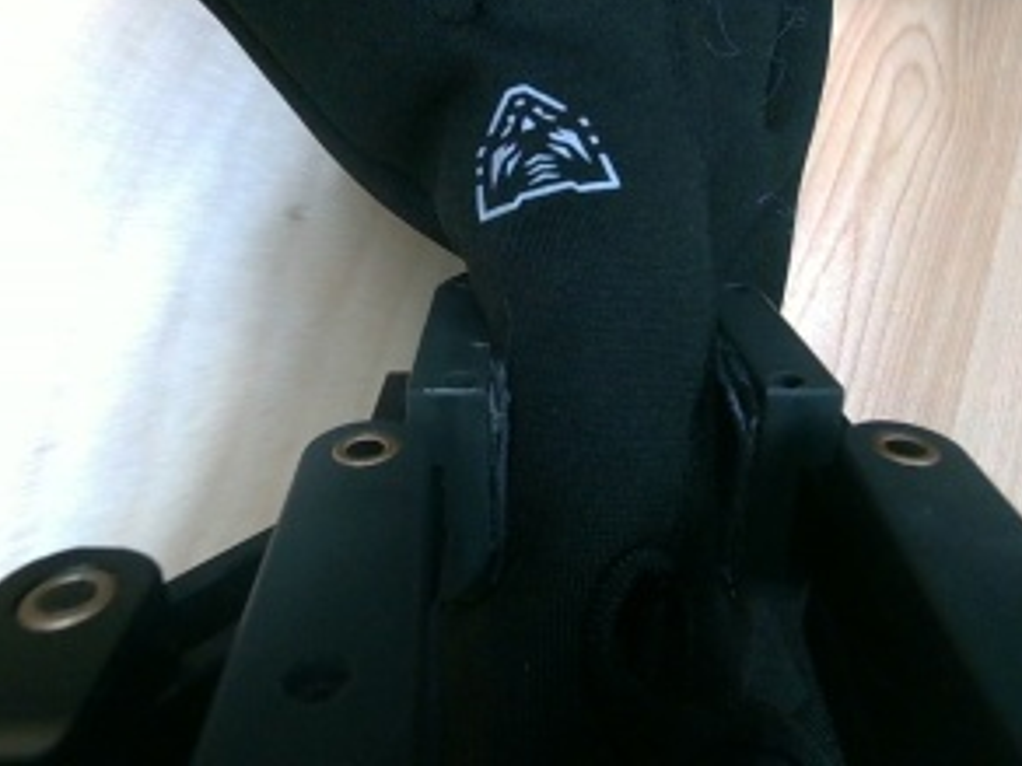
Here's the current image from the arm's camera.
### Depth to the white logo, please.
It's 9.1 cm away.

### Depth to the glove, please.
It's 9.5 cm away.

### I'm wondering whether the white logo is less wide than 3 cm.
yes

